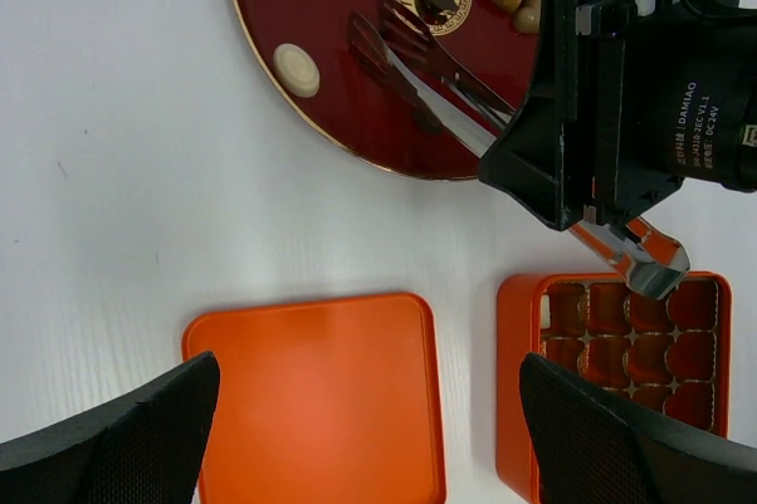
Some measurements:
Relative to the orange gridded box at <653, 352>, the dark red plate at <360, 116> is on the left in the image.
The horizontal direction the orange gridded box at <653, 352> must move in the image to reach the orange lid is left.
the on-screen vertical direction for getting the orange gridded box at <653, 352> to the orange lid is down
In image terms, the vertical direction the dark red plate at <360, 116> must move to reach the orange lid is down.
